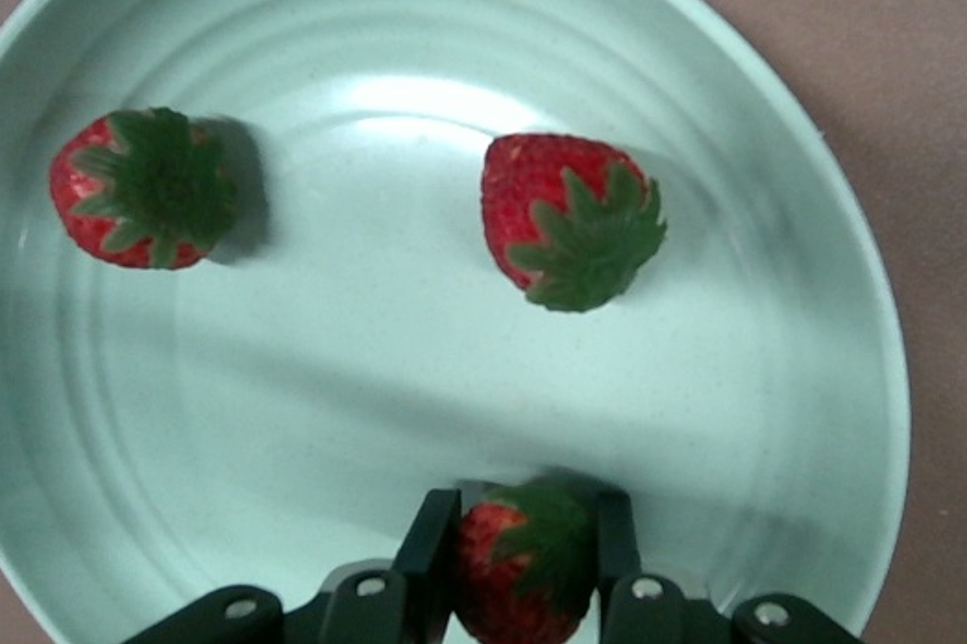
Getting the strawberry near (572, 208) to the plate near (243, 419) means moving it which way on screen, right or left? -> Left.
To end up at the strawberry near (572, 208), does the plate near (243, 419) have to move farther from the camera or closer to it? -> Closer.
I need to know whether the strawberry near (572, 208) is narrow enough for fingers that open to 1cm. Is it? Yes or no? -> No.
Picture-wise, does getting the plate near (243, 419) to the strawberry near (572, 208) require moving it down or up? -> Up.
